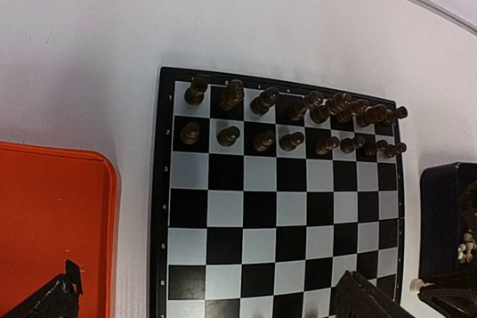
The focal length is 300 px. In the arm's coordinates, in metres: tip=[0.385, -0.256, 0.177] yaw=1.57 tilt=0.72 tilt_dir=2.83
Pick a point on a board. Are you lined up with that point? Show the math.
Board: at (258, 233)
Going straight down, the gripper lands at: (159, 245)
Gap right in the image ≈ 0.085 m
Gap up in the image ≈ 0.008 m
Image right, in the arm's axes = (cos(yaw), sin(yaw)) = (cos(1.57), sin(1.57)) = (0.001, 1.000)
Image up, in the arm's axes = (-sin(yaw), cos(yaw)) = (-1.000, 0.001)
Move = gap right · image right + gap up · image up = 0.085 · (0.001, 1.000) + 0.008 · (-1.000, 0.001) = (-0.008, 0.085) m
Goal = tip + move = (0.385, -0.256) + (-0.008, 0.085) = (0.377, -0.171) m
Length of the move = √((-0.008)² + 0.085²) = 0.085 m
Lined up (within 0.02 m)? 0.085 ≥ 0.02, so no
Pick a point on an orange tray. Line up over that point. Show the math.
Orange tray: at (17, 209)
Going straight down, the gripper lands at: (159, 245)
Gap right in the image ≈ -0.131 m
Gap up in the image ≈ 0.023 m
Image right, in the arm's axes = (cos(yaw), sin(yaw)) = (cos(1.57), sin(1.57)) = (0.001, 1.000)
Image up, in the arm's axes = (-sin(yaw), cos(yaw)) = (-1.000, 0.001)
Move = gap right · image right + gap up · image up = -0.131 · (0.001, 1.000) + 0.023 · (-1.000, 0.001) = (-0.023, -0.131) m
Goal = tip + move = (0.385, -0.256) + (-0.023, -0.131) = (0.362, -0.387) m
Length of the move = √((-0.023)² + (-0.131)²) = 0.133 m
Lined up before moving (within 0.02 m)? 0.133 ≥ 0.02, so no
